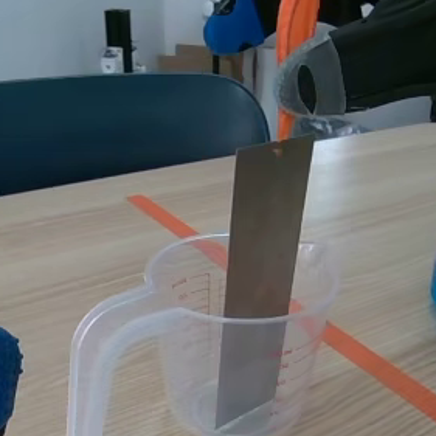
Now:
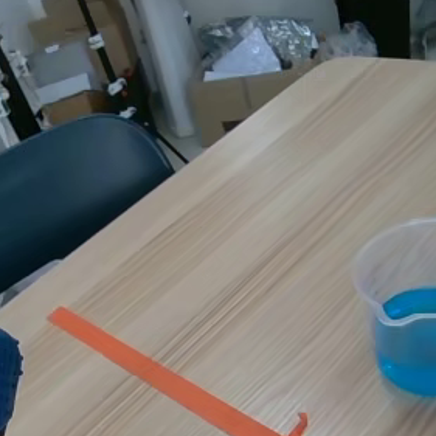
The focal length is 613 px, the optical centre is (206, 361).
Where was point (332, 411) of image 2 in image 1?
[377, 317]
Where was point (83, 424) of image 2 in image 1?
[137, 266]
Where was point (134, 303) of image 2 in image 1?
[211, 209]
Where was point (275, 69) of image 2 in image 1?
hidden
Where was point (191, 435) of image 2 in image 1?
hidden
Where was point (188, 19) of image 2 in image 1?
hidden
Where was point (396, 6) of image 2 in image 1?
out of view
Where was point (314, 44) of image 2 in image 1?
hidden
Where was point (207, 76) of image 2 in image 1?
hidden
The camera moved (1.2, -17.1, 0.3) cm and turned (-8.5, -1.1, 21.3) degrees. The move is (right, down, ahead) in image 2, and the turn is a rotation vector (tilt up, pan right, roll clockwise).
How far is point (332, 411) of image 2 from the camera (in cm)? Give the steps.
In image 1: (377, 317)
Lens distortion: small
Without the rotation = (377, 317) rotated by (8.5, 1.1, -21.3) degrees = (349, 161)
Shift in y = 161 - 411 = -250 px
Pixels from centre = 161 - 361 = -200 px
Depth = (focal length * move down - pixels from centre * move ahead) / shift = (613 * (-17.1) - (-200) * 0.3) / (-250) = (-10482.3 - (-60)) / (-250) = -10422.3 / (-250) = 41.7 cm
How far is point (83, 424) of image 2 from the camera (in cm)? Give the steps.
In image 1: (137, 266)
Lens distortion: small
Without the rotation = (137, 266) rotated by (8.5, 1.1, -21.3) degrees = (99, 203)
Shift in y = 203 - 424 = -221 px
Pixels from centre = 203 - 361 = -158 px
Depth = (focal length * move down - pixels from centre * move ahead) / shift = (613 * (-17.1) - (-158) * 0.3) / (-221) = (-10482.3 - (-47.4)) / (-221) = -10434.9 / (-221) = 47.2 cm
